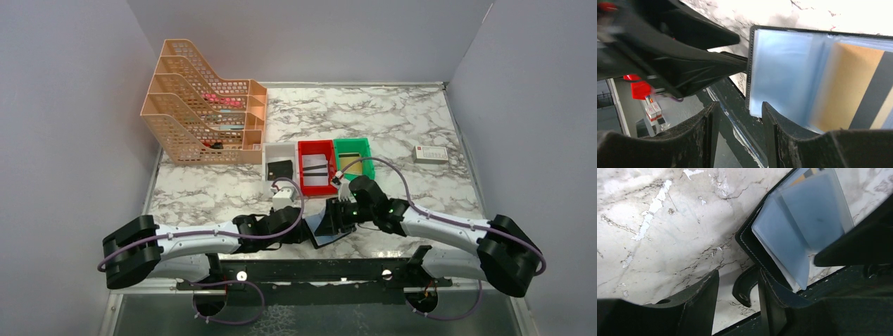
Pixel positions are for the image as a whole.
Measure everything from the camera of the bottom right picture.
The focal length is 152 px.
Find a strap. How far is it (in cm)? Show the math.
Position in the image: (745, 289)
Endpoints: (740, 303), (750, 267)
Size in the image = √((750 - 740)² + (303 - 267)²) = 37 px
Physical size ≈ 4.6 cm
Distance from the camera = focal length × physical size / size in the image = 152 × 4.6 / 37 = 18.9 cm
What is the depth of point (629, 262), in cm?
13.2
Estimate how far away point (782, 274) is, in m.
0.156
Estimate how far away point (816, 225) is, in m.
0.160
